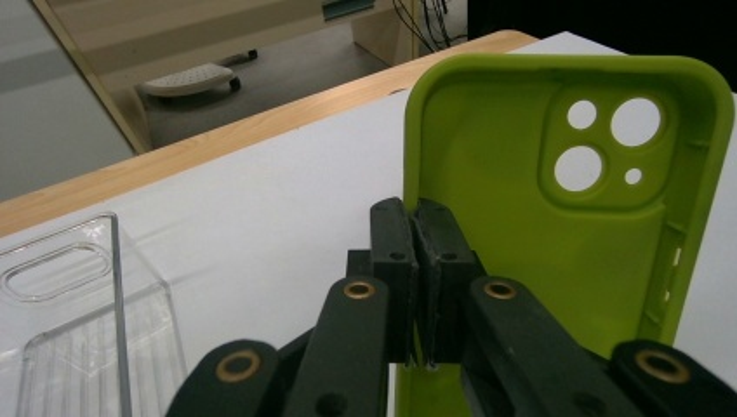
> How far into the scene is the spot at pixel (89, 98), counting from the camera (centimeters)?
Maybe 117.2 cm.
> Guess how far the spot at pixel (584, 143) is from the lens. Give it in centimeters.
9.0 cm or so.
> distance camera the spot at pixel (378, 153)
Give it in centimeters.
Approximately 36.6 cm.
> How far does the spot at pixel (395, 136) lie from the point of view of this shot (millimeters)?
384 mm or so.
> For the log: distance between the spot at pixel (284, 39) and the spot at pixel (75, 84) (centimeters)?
approx 67.7 cm
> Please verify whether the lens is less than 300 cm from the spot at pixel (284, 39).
yes
